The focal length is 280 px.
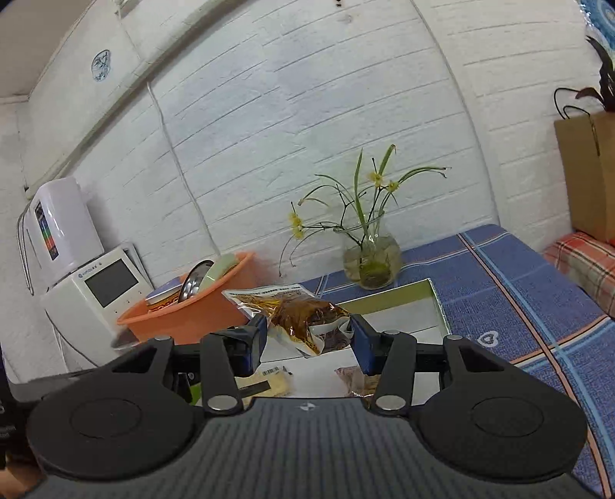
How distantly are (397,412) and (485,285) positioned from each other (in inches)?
14.77

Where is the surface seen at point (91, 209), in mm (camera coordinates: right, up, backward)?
(-754, 137, -780)

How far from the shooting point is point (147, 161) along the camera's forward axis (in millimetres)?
668

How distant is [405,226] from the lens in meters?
0.58

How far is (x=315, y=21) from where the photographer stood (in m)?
0.47

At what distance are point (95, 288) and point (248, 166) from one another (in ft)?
1.75

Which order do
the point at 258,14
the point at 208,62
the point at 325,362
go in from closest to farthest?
1. the point at 325,362
2. the point at 258,14
3. the point at 208,62

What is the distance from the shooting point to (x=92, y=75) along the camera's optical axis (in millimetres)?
610

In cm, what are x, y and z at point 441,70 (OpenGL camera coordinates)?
(26.8, 36.3, -45.1)

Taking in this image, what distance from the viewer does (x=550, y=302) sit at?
243 mm

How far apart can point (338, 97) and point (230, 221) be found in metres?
0.38

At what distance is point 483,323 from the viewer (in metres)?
0.28

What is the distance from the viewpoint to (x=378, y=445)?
1.64 inches

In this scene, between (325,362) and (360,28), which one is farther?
(360,28)

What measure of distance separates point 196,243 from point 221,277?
0.27 meters

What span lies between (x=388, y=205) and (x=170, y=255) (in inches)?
23.40

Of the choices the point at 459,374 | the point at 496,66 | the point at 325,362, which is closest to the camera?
the point at 459,374

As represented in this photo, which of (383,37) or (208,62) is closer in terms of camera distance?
(383,37)

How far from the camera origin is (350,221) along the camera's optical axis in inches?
19.97

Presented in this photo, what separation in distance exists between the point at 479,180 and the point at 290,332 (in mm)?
552

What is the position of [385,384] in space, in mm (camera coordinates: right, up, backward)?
(19, -34, -64)

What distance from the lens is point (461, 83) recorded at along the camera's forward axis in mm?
443

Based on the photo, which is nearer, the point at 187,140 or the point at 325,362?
the point at 325,362
